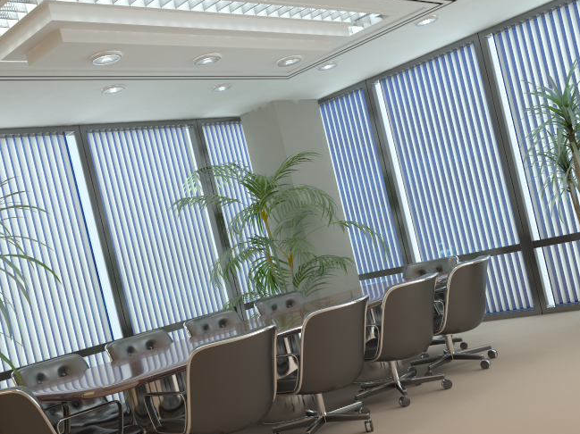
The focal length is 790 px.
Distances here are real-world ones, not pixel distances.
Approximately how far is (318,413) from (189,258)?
4.16 metres

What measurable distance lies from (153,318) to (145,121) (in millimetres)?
2195

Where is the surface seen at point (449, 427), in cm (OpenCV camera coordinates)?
(96, 126, 467)

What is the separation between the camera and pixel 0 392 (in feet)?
14.0

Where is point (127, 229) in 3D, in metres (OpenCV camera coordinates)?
(-1.76, 0.13, 8.49)

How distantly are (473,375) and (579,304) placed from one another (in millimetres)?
2574

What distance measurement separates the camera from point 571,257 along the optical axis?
26.9ft

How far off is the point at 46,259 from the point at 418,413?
166 inches

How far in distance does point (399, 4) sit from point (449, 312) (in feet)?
8.44

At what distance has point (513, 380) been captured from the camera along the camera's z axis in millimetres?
5538

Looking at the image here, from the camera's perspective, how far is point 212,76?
24.7 ft

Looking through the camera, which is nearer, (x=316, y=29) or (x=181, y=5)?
(x=181, y=5)

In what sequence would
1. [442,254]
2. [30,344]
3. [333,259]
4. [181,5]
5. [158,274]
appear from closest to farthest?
[181,5] → [30,344] → [333,259] → [158,274] → [442,254]

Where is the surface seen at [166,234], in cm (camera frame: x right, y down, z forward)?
(-140, 20, 890)

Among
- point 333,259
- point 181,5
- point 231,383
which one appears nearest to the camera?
point 231,383

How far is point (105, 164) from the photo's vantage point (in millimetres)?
8464

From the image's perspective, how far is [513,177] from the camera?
841 cm

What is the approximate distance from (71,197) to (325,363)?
422 cm

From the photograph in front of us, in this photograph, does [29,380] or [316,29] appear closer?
[29,380]

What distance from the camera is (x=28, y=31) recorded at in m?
5.02

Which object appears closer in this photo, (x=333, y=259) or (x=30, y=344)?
(x=30, y=344)

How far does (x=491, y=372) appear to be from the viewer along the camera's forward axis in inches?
235

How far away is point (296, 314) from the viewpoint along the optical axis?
619cm
